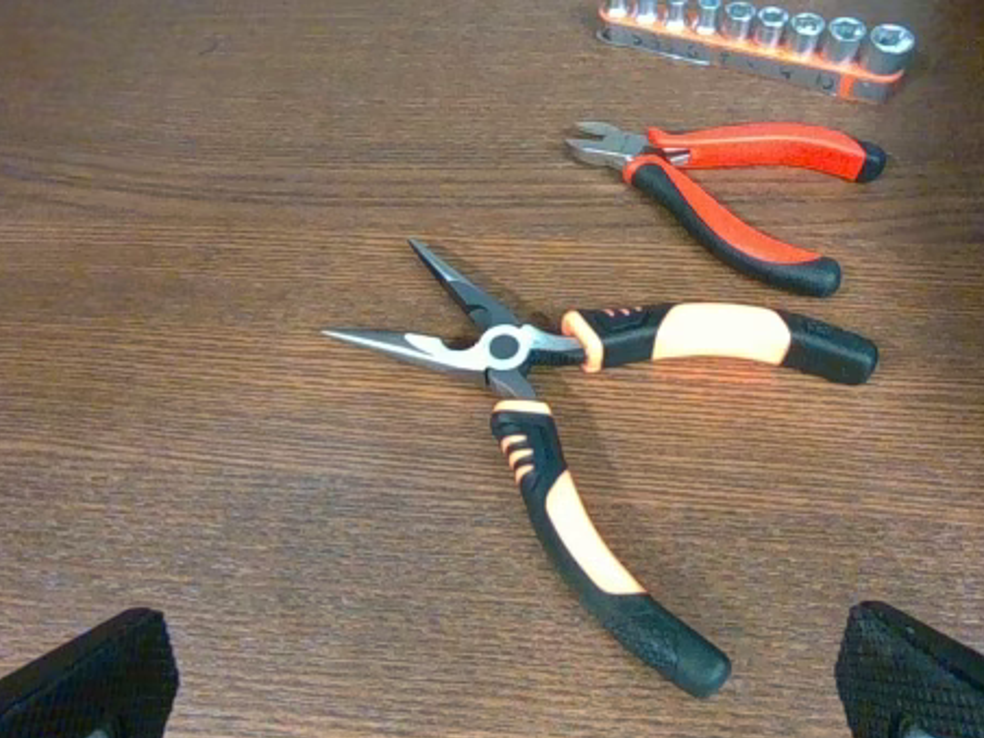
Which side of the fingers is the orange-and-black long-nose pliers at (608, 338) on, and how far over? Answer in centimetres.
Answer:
2.9 centimetres right to line up with the orange-and-black long-nose pliers at (608, 338).
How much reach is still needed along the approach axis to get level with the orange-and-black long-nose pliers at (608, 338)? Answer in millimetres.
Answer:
Something like 125 millimetres.
